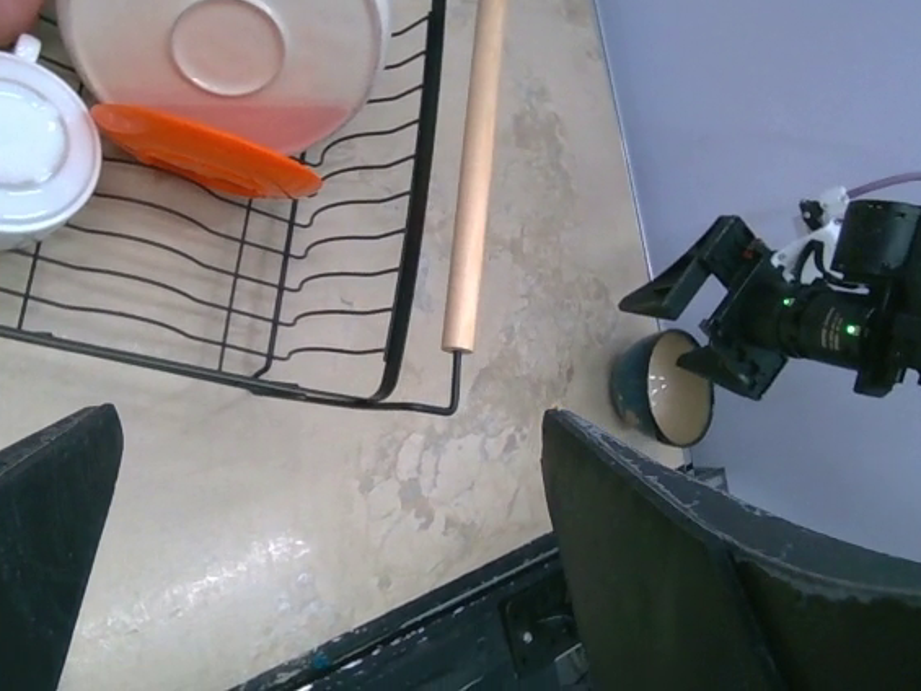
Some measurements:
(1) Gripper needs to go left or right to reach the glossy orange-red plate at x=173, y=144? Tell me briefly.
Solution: Left, no doubt.
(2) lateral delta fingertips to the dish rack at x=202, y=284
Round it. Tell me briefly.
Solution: Roughly 11 cm to the left for the dish rack.
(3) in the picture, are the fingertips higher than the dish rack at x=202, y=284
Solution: No.
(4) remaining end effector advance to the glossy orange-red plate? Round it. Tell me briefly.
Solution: 26 cm along the approach axis.
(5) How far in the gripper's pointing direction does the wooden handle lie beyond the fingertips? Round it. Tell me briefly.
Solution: The wooden handle: 28 cm.
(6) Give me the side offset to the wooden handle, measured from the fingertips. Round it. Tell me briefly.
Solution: For the wooden handle: 8 cm to the right.
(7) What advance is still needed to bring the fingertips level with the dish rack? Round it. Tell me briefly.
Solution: Close to 27 cm.
